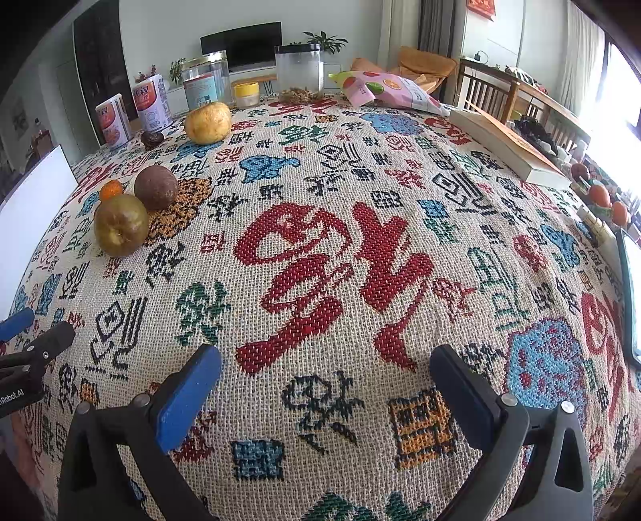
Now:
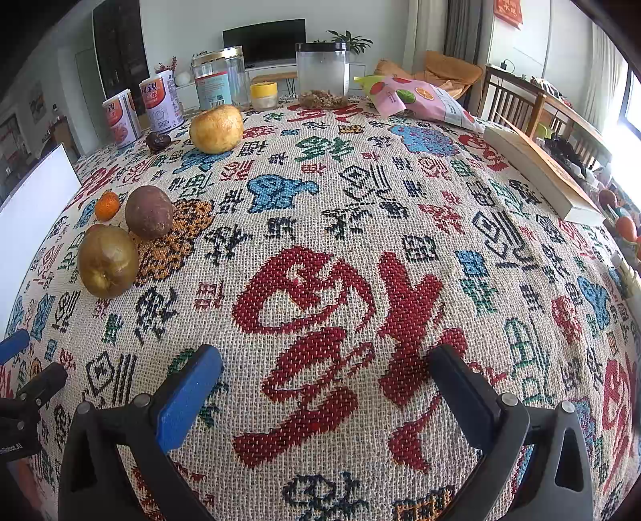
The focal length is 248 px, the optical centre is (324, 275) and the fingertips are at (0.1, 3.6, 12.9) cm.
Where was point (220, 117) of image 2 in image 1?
[212, 111]
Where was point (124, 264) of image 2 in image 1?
[138, 222]
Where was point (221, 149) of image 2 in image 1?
[213, 139]
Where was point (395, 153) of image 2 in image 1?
[365, 134]
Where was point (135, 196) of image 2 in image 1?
[143, 173]
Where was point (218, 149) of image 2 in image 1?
[211, 139]
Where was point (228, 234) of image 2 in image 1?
[228, 200]
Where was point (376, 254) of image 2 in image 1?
[350, 204]
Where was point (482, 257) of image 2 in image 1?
[443, 204]
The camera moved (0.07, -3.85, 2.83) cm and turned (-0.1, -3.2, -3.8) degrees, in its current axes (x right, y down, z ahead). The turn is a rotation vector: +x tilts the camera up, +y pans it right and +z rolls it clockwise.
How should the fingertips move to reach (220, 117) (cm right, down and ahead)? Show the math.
In image 1: (212, 111)
Lens distortion: too large to triangulate
Depth by eye ≈ 20.3 cm
Right of the camera ≈ -10.9 cm
Down from the camera ≈ -16.5 cm
Offset = (right, down, depth) − fingertips = (-10.9, -16.5, 20.3) − (0.1, 3.6, 12.9) = (-11.0, -20.1, 7.4) cm
Is that point where the fingertips would close? no
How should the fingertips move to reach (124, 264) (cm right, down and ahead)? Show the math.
In image 1: (138, 222)
Lens distortion: too large to triangulate
Depth by eye ≈ 11.5 cm
Right of the camera ≈ -12.3 cm
Down from the camera ≈ -0.7 cm
Offset = (right, down, depth) − fingertips = (-12.3, -0.7, 11.5) − (0.1, 3.6, 12.9) = (-12.4, -4.3, -1.4) cm
Is that point where the fingertips would close? no
